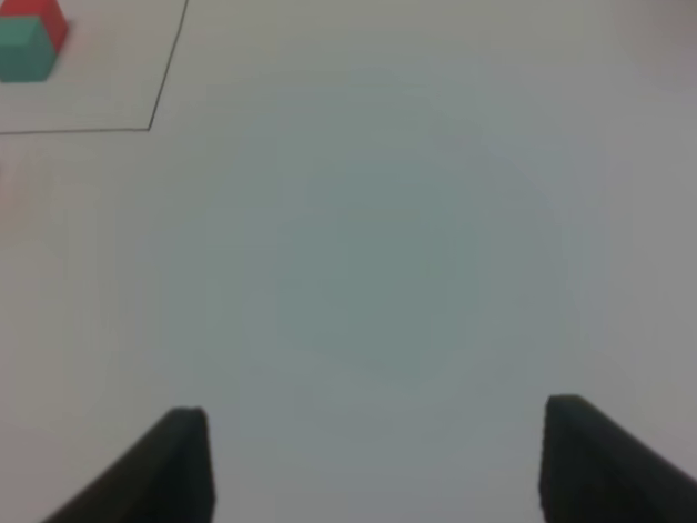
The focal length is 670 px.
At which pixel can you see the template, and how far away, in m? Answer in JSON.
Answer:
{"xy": [23, 52], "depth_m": 0.564}

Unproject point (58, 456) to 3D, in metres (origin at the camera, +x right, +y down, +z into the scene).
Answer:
(-0.161, 0.108, 0.378)

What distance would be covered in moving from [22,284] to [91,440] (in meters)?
0.130

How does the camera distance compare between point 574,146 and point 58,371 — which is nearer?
point 58,371

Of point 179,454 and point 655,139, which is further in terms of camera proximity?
point 655,139

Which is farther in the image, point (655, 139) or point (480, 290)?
point (655, 139)

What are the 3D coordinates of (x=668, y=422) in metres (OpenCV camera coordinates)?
(0.177, 0.089, 0.377)

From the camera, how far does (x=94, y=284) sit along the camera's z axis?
0.450 meters

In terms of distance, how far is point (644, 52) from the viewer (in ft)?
1.916

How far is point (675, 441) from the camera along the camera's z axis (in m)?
0.371

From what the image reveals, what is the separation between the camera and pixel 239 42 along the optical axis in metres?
0.612

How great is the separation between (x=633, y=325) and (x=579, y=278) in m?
0.044

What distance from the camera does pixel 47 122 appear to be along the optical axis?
21.70 inches

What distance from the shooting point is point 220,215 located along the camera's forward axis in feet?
1.591

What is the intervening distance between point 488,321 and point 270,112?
255 mm

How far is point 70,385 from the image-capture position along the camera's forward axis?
40.5 centimetres

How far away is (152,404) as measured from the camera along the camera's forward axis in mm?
396

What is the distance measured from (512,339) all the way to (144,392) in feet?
0.729
